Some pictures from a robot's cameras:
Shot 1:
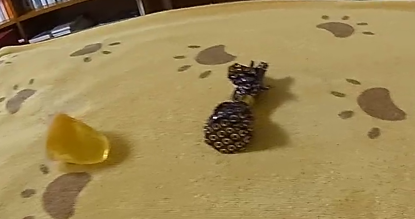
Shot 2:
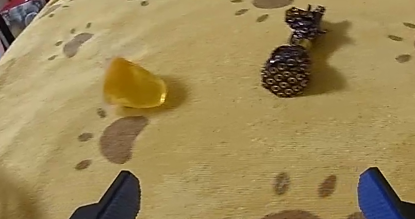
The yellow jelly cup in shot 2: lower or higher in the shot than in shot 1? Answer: Higher
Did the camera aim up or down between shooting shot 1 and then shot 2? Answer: Down
